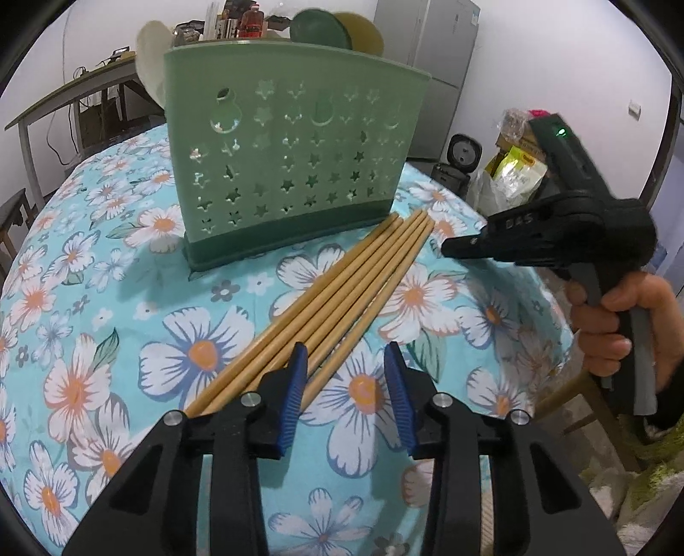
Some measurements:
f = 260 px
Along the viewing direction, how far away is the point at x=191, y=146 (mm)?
Approximately 105 mm
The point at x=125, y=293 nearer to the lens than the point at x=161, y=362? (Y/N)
N
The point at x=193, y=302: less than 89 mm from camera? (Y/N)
N
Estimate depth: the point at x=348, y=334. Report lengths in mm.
Approximately 138 mm
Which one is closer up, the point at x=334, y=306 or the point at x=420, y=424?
The point at x=420, y=424
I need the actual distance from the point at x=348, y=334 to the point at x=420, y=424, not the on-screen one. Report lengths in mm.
Approximately 75 mm
